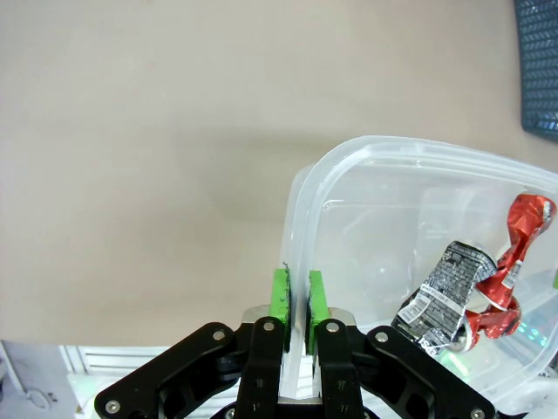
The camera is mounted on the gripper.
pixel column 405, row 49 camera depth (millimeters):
343
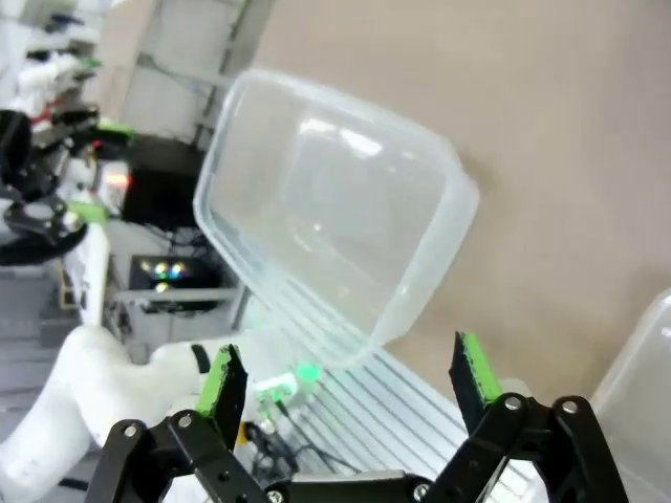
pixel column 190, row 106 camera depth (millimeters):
2198
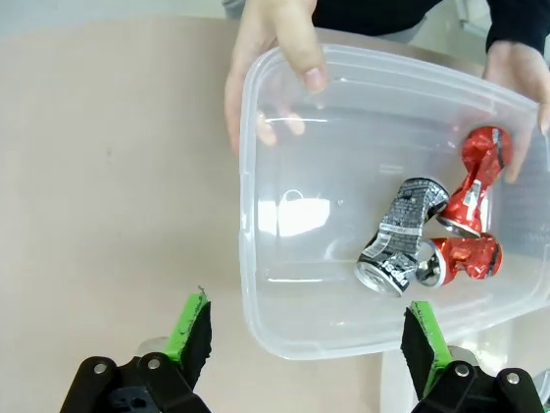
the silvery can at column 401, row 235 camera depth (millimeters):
306
